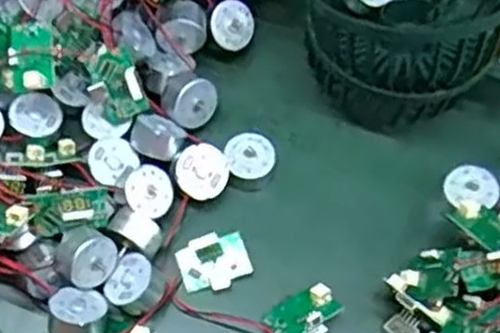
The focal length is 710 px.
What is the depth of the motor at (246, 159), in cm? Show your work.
Edge pixels: (223, 153), (276, 153)
True size ≈ 2.4 cm
Apparent size = 276 - 223 = 53 px
Distance from the camera = focal length × true size / apparent size = 710 × 2.4 / 53 = 32.2 cm
